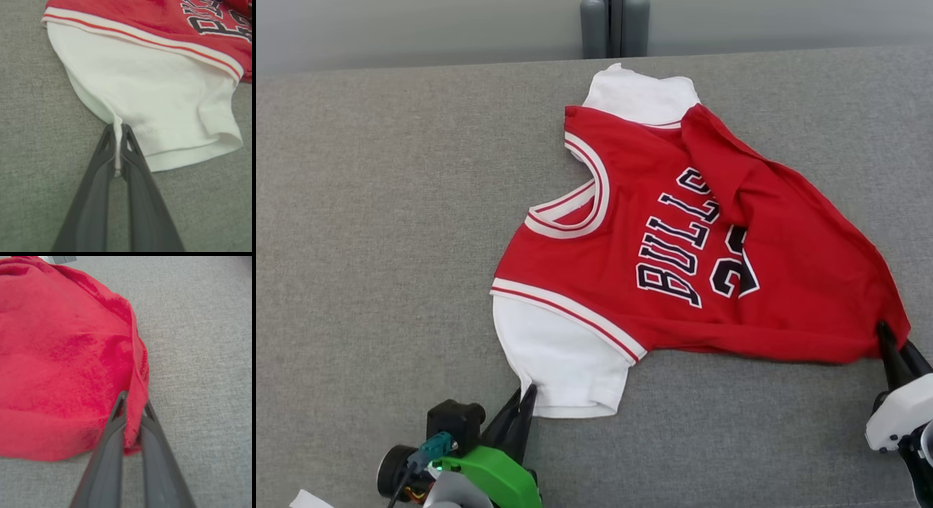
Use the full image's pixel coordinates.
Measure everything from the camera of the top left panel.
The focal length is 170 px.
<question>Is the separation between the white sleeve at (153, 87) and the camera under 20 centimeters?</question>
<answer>Yes.</answer>
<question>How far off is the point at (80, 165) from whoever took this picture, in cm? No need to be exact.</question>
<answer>~9 centimeters.</answer>
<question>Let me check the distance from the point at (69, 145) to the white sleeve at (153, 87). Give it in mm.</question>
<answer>~70 millimeters.</answer>
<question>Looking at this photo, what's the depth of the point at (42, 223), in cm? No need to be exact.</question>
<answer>~8 centimeters.</answer>
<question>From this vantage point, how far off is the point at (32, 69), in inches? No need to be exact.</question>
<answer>~4 inches.</answer>
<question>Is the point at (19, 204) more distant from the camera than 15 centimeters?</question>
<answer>No.</answer>
